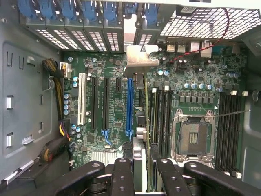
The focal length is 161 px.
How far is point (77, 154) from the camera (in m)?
0.280
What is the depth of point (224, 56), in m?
0.281
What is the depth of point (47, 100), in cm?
23.7
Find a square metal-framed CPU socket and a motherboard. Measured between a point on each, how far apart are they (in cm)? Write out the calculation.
Square metal-framed CPU socket: at (191, 136), depth ≈ 28.4 cm
Motherboard: at (114, 122), depth ≈ 28.1 cm
Offset across the image ≈ 14.0 cm
Depth offset = 28.4 − 28.1 = 0.3 cm
Total distance = √(offset across the image² + depth offset²) = √(14.0² + 0.3²) = 14.0 cm
